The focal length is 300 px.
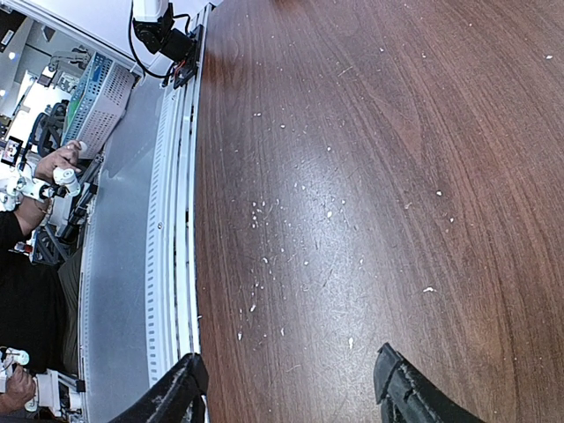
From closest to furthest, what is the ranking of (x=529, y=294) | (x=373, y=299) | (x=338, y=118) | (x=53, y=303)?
(x=529, y=294) → (x=373, y=299) → (x=338, y=118) → (x=53, y=303)

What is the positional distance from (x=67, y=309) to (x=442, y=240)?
1.03 meters

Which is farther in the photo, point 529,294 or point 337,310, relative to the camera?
point 337,310

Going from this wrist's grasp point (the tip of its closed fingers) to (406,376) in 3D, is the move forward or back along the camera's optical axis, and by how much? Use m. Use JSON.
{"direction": "back", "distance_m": 0.020}

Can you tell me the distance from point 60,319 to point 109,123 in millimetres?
635

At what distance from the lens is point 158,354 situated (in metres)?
0.34

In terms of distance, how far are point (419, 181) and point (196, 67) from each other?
48.7 centimetres

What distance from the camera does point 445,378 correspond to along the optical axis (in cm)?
15.2

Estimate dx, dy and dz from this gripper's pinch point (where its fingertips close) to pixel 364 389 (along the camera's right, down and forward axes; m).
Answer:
(0.054, 0.074, 0.090)

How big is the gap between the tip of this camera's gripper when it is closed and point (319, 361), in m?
0.14

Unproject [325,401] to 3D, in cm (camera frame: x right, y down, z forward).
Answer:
(3.0, 14.7, 19.6)

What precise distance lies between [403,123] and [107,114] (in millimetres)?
847

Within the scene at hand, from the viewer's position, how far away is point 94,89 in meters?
0.71

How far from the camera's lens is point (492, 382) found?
13.2 centimetres

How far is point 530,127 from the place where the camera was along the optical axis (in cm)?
15.5

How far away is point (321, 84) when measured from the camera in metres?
0.29

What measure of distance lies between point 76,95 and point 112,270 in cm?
71.2

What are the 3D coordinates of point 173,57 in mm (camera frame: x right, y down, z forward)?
(-241, -323, 549)

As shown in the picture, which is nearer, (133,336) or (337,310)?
(337,310)

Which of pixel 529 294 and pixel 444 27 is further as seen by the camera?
pixel 444 27

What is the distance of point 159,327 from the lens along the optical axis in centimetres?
35.3

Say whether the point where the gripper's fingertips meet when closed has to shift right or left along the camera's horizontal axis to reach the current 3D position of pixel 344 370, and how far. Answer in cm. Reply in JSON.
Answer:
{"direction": "right", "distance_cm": 4.1}

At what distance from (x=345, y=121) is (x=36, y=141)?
243.7 centimetres

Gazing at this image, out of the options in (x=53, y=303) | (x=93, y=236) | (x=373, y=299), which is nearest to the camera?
(x=373, y=299)

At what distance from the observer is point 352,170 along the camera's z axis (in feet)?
0.79

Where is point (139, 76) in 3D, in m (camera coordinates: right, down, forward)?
(-0.476, -0.433, 0.824)

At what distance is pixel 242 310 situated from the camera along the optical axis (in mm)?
275
